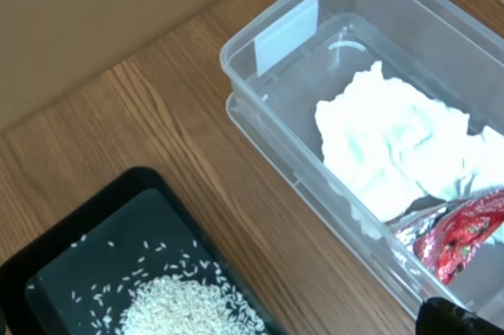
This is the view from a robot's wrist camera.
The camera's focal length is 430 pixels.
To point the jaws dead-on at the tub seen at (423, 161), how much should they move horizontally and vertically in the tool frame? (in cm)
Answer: 20.0 cm to the right and 10.6 cm down.
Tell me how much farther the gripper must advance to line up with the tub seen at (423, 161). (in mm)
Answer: 296 mm.
